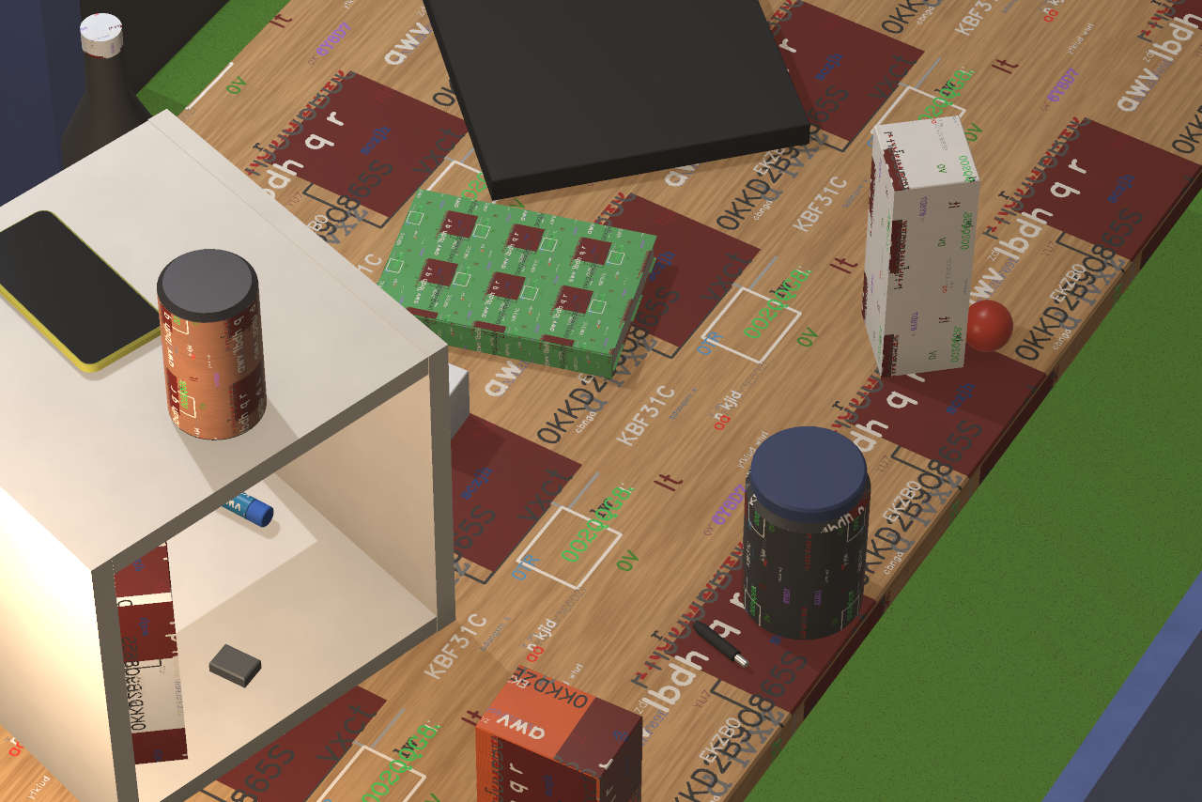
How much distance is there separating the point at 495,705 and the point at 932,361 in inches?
22.35

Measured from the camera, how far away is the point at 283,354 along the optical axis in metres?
3.135

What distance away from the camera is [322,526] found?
339.3cm

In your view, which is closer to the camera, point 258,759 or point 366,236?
point 258,759

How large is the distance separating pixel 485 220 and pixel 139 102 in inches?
12.84

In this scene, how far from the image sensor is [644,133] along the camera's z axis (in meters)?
3.665

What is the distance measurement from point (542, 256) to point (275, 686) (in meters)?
0.458

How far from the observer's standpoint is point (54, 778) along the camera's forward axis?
3256 millimetres

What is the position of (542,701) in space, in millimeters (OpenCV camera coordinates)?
(-39, 201, 3114)

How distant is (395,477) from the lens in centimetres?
327.0

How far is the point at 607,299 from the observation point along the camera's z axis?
139.30 inches

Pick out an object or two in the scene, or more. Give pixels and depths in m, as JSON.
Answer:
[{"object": "plug", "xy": [719, 643], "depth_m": 3.330}, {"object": "jar", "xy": [805, 533], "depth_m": 3.251}]

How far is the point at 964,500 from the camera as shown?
3464 millimetres

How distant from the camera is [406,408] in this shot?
3201 millimetres

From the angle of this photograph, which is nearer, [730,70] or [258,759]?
[258,759]

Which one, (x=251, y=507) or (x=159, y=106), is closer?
(x=251, y=507)

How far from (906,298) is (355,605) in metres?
0.477

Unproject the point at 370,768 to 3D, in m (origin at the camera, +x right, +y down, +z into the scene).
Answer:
(-0.162, 0.259, 3.263)
